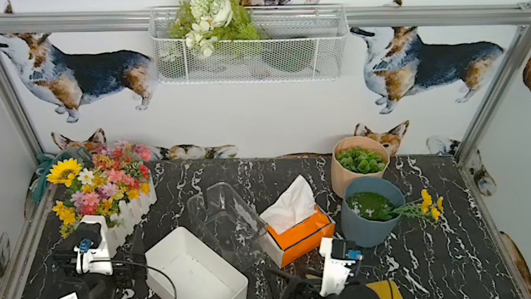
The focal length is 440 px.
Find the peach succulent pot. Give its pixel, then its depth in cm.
(352, 158), 106.8 cm
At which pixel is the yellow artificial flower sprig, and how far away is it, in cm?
(428, 207), 93.4 cm
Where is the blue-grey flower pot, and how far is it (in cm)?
(372, 208), 103.7 cm
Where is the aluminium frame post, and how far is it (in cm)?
(489, 116), 113.9 cm
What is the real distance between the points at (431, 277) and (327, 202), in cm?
30.4
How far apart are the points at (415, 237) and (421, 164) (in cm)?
26.7
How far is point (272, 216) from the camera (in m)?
1.020
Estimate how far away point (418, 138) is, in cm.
124.4
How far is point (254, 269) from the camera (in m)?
1.019
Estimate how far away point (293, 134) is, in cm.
123.2
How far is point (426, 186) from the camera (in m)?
1.187
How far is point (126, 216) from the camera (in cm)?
104.4
